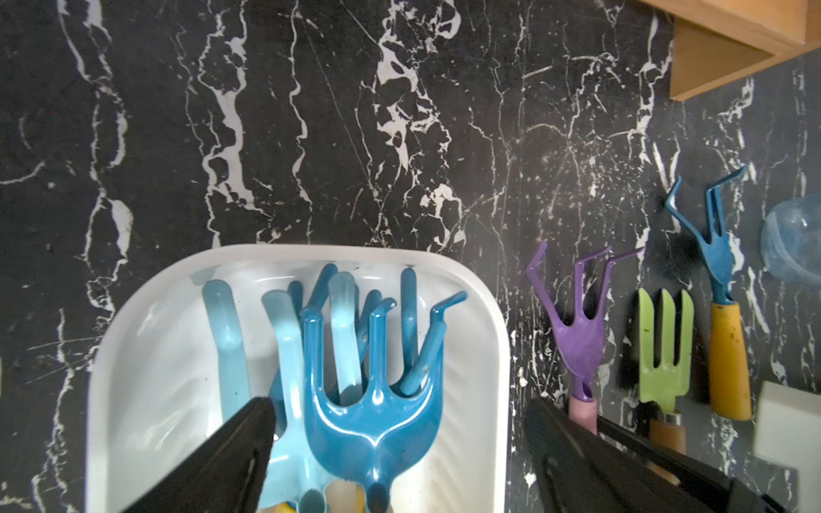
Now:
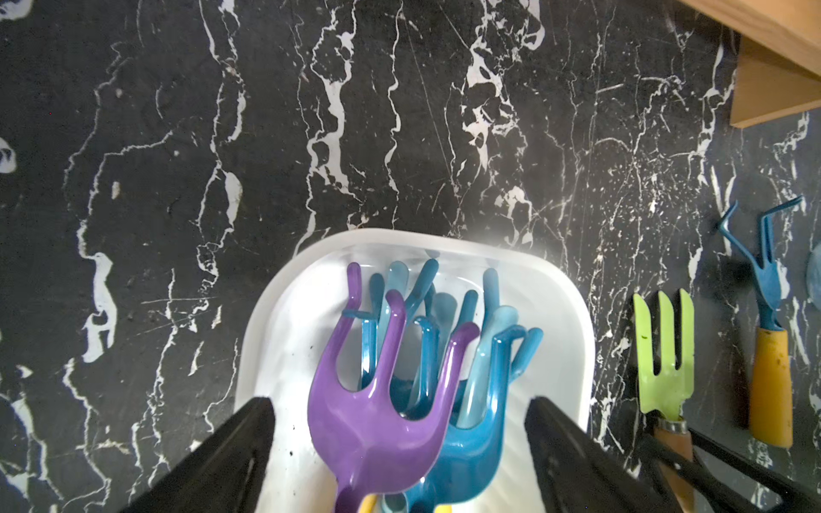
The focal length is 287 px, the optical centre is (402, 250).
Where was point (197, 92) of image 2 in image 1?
[69, 117]
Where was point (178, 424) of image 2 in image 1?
[84, 470]
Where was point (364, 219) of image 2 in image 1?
[276, 235]
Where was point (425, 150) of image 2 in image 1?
[337, 155]
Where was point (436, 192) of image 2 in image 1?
[353, 198]
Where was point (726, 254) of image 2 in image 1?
[675, 231]
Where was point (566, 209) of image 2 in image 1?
[499, 202]
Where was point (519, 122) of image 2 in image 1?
[440, 116]
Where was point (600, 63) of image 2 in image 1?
[525, 46]
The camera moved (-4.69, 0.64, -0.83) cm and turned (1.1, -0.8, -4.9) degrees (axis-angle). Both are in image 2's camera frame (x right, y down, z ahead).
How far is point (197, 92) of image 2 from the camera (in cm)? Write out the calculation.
In image 1: (69, 117)
Lens distortion: small, but non-square pixels can throw off triangulation
Depth ≈ 15.1 cm
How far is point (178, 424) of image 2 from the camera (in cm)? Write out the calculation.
In image 1: (84, 470)
Lens distortion: small, but non-square pixels can throw off triangulation
Depth ≈ 15.4 cm
